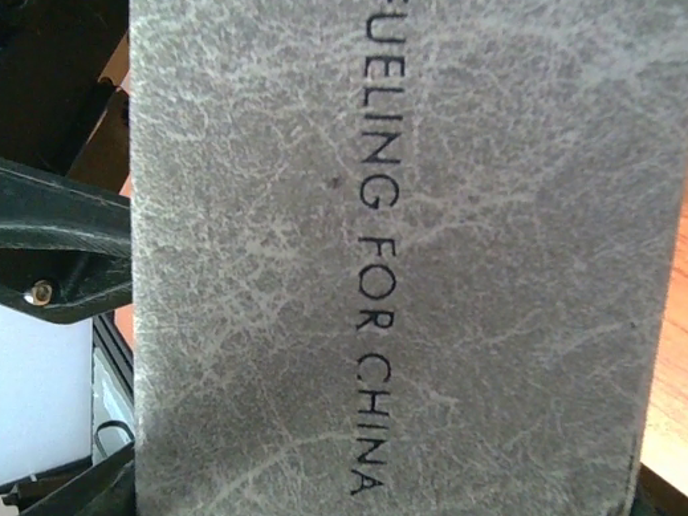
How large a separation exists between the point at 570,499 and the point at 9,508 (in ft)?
1.466

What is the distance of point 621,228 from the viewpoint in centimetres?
5.6

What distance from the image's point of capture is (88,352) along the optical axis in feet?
2.321

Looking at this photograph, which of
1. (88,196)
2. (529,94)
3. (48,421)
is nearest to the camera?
(529,94)

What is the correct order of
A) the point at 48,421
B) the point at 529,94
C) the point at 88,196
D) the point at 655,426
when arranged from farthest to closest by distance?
1. the point at 48,421
2. the point at 655,426
3. the point at 88,196
4. the point at 529,94

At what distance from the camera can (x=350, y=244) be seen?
2.36 inches

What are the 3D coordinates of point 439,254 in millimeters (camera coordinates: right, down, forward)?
(11, 0, 59)

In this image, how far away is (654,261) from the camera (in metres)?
0.057

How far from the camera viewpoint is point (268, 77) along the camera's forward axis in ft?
0.188

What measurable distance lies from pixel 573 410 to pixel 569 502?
0.040 ft

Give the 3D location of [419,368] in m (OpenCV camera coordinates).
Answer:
(0.009, 0.013, 0.062)

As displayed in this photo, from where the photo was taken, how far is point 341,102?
2.24 inches

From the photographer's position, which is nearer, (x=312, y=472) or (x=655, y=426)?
(x=312, y=472)

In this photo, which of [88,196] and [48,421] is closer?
[88,196]

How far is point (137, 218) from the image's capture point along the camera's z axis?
6.2cm

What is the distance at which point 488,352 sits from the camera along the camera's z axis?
0.198 feet

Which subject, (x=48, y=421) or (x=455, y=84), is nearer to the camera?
(x=455, y=84)

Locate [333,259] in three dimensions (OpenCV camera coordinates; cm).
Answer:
(-0.1, 0.0, 6.0)

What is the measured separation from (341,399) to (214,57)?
42mm

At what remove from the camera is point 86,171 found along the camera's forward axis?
16.0cm

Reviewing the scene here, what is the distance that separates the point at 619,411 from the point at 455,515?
2.4 centimetres

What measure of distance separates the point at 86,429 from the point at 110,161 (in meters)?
0.725
